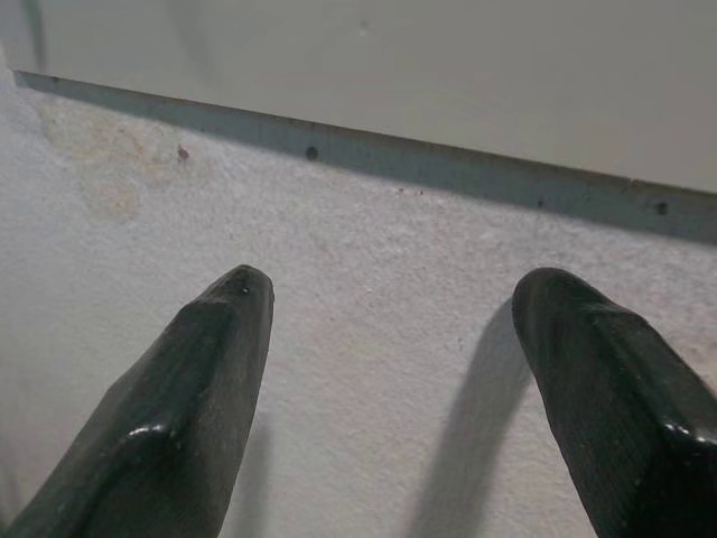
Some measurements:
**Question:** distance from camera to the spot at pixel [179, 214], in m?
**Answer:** 0.174 meters

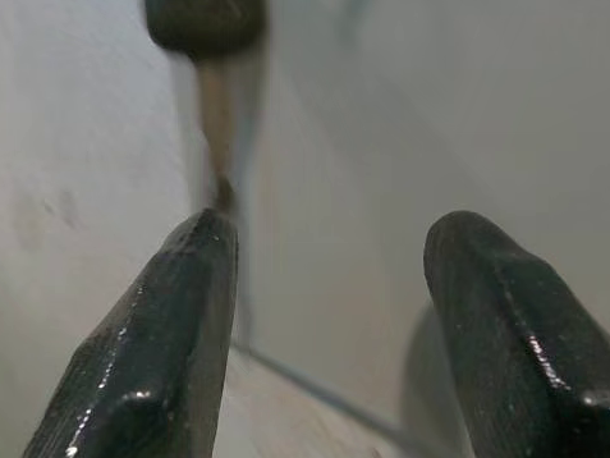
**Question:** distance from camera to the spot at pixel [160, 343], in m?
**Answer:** 0.063 meters

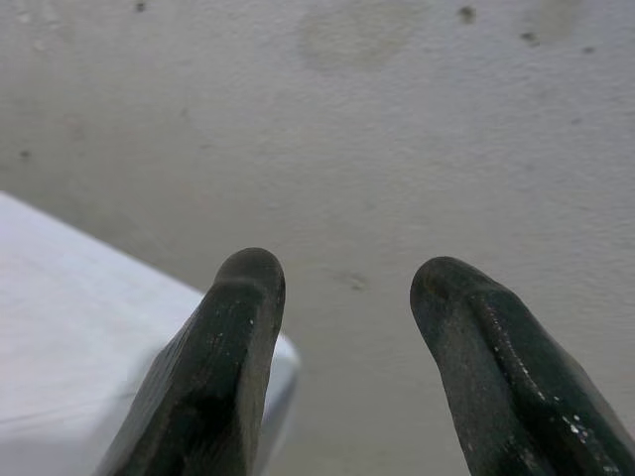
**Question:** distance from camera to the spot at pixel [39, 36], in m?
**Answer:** 0.374 meters

